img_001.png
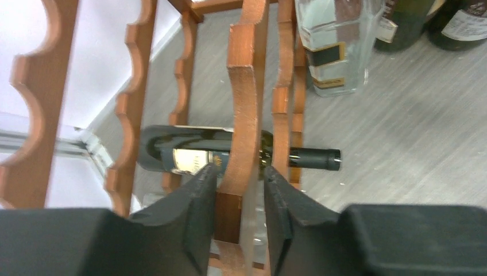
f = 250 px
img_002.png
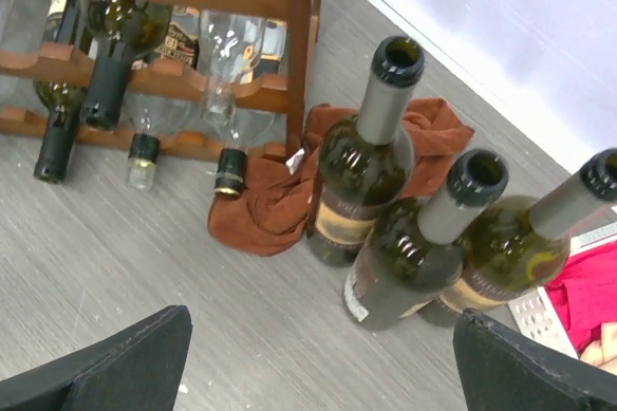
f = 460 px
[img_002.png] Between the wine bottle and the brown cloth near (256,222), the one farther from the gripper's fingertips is the brown cloth.
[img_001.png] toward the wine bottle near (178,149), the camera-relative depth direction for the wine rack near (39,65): farther
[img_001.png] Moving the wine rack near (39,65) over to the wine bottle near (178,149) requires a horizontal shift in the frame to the right.
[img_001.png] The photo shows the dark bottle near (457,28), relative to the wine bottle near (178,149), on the right.
